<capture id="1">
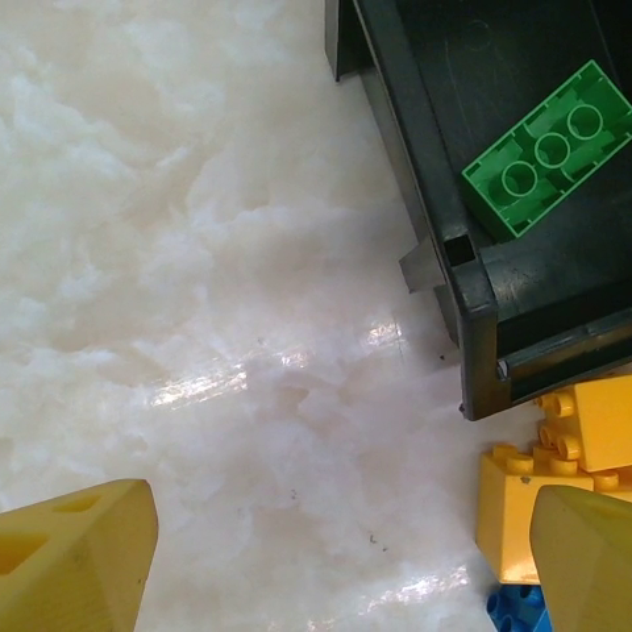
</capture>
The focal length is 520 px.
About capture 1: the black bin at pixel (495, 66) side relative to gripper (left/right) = right
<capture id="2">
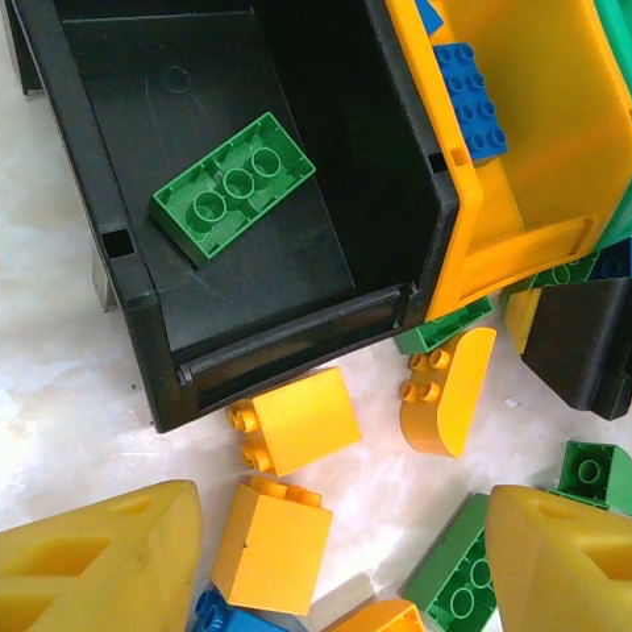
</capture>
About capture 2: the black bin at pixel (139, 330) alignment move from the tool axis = 2.2 inches left, 0.3 inches up
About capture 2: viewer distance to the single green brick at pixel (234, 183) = 8.5 inches
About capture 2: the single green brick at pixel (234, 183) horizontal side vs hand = left
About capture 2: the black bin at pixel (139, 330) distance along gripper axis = 2.2 inches
